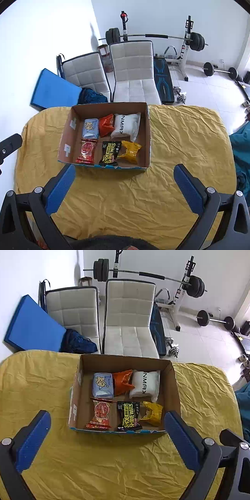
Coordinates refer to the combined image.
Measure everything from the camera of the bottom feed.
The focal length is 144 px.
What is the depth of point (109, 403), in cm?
46.1
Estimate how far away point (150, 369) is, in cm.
51.8
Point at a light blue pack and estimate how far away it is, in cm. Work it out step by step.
Position in the image: (103, 385)
Endpoints: (92, 385), (113, 385)
Apparent size = 113 - 92 = 21 px
Real size: about 7.1 cm
Depth = focal length * real size / apparent size = 144 * 7.1 / 21 = 48.7 cm
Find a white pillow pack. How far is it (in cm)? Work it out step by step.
Position in the image: (145, 385)
Endpoints: (143, 397), (147, 372)
Apparent size = sqrt((147 - 143)^2 + (397 - 372)^2) = 25 px
Real size: about 8.5 cm
Depth = focal length * real size / apparent size = 144 * 8.5 / 25 = 49.0 cm
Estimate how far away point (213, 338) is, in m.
1.79
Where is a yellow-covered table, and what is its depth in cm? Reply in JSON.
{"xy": [31, 379], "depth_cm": 52.4}
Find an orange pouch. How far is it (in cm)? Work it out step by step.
Position in the image: (122, 381)
Endpoints: (121, 371), (124, 394)
Apparent size = sqrt((124 - 121)^2 + (394 - 371)^2) = 23 px
Real size: about 7.8 cm
Depth = focal length * real size / apparent size = 144 * 7.8 / 23 = 48.8 cm
